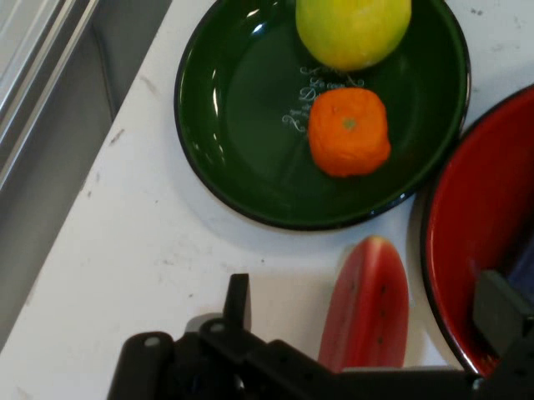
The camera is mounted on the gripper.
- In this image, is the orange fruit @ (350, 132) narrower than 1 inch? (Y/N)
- N
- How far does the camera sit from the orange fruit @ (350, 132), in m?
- The camera is 0.349 metres from the orange fruit @ (350, 132).
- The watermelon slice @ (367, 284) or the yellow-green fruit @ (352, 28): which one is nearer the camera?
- It looks like the watermelon slice is nearer.
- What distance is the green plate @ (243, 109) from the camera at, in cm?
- 42.3 centimetres from the camera.
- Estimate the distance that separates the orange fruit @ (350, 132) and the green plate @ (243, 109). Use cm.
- Looks like 11.1 centimetres.
